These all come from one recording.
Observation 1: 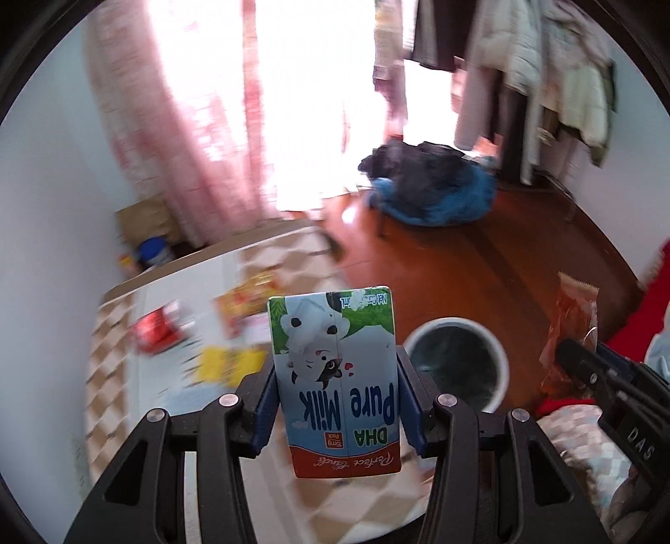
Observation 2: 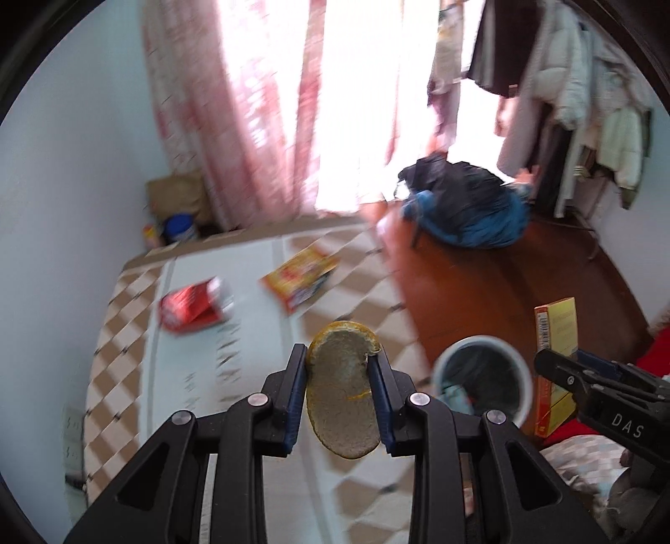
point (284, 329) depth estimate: 35.8 cm
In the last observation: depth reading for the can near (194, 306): 32.4 cm
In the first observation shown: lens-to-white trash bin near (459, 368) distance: 62.0 cm
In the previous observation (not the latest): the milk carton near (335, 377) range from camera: 9.5 cm
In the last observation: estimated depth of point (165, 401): 27.9 cm
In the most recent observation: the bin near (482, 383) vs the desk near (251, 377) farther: the bin
